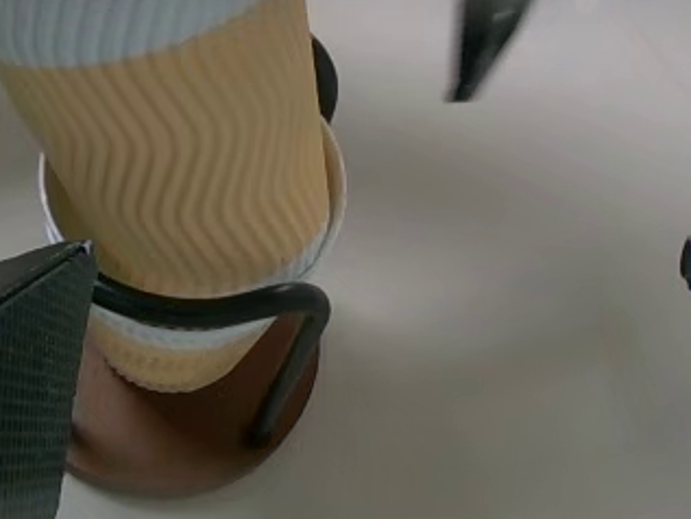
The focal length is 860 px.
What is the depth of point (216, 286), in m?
0.193
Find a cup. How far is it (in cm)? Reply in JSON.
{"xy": [153, 57], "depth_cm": 15.2}
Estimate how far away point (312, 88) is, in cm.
18.9
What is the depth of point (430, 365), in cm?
31.1
